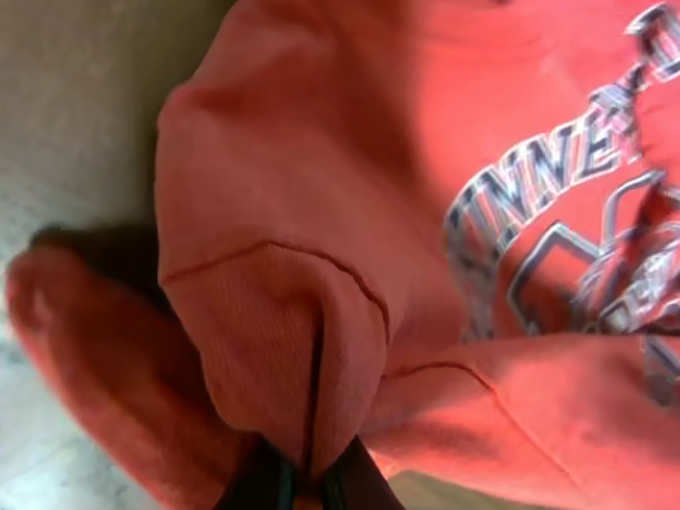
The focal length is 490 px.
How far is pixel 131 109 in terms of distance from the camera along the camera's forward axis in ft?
0.56

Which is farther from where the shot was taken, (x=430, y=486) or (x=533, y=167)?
(x=430, y=486)

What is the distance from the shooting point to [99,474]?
188 millimetres

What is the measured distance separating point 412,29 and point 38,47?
13.5 cm

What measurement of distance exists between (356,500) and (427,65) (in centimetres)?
18.0

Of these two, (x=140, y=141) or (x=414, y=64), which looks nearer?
(x=140, y=141)

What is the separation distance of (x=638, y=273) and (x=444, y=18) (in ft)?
0.57

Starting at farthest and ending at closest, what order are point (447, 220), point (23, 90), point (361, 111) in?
point (447, 220) → point (361, 111) → point (23, 90)

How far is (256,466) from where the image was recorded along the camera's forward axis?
2.67 inches

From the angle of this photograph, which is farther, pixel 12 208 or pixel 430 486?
pixel 430 486

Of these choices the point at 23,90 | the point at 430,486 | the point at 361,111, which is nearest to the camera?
the point at 23,90

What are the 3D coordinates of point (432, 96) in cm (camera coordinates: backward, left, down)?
(-20.6, -3.8, -6.6)

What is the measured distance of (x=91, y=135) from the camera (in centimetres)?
16.7

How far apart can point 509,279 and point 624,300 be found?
0.07 meters

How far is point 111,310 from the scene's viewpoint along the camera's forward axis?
6.55 inches

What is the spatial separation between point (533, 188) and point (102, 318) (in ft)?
0.65

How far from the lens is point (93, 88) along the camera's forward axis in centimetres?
16.5

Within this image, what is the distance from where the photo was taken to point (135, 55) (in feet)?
0.55

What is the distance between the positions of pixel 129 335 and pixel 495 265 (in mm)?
168

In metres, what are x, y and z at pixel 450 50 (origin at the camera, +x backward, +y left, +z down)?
(-0.203, -0.044, -0.083)

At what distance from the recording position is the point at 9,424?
0.561 feet

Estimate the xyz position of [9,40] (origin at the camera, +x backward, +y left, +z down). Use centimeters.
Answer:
(-15.2, 10.7, -7.0)

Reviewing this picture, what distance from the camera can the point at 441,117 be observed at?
0.691 ft
